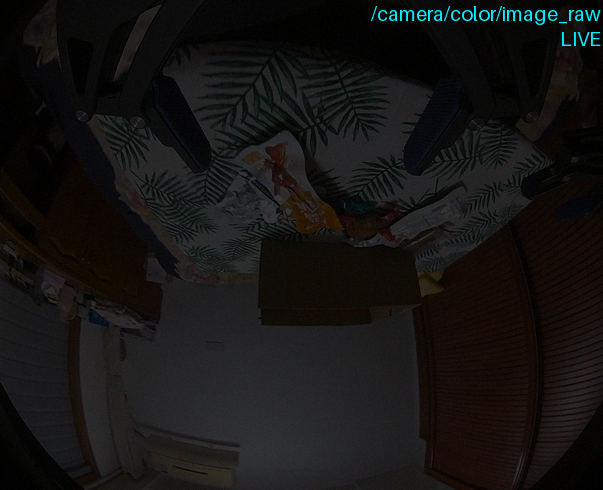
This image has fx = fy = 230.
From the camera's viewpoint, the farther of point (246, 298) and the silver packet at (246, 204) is point (246, 298).
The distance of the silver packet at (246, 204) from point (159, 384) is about 2341mm.
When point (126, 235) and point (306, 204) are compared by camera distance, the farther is point (126, 235).
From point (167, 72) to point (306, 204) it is 214mm.
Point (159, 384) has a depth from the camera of 1558mm.
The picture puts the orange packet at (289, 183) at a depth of 256mm.
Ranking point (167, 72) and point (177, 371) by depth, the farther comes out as point (177, 371).
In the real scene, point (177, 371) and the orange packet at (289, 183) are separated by 2270mm, point to point.
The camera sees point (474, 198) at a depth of 306mm.
